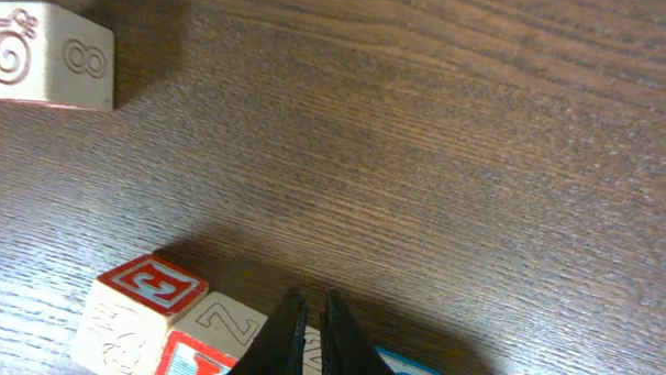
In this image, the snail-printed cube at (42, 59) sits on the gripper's left.
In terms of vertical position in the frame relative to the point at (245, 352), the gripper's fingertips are further up.
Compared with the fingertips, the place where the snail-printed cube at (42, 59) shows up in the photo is higher.
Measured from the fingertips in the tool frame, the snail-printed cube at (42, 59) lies 3.3 inches left, 2.3 inches up and 1.7 inches forward.
